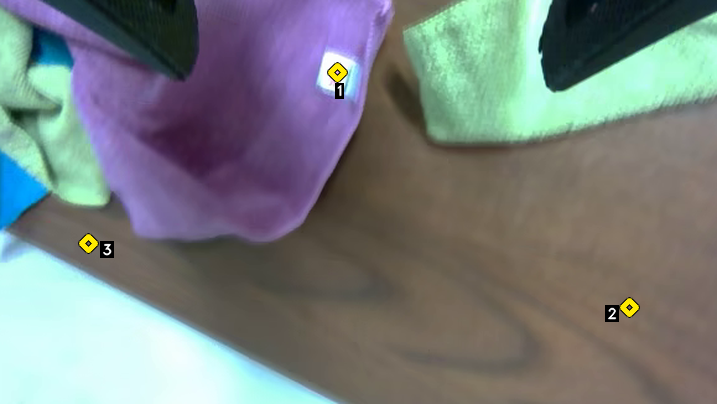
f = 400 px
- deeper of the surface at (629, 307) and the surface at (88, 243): surface at (88, 243)
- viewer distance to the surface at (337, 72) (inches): 9
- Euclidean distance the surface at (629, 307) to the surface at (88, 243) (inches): 16
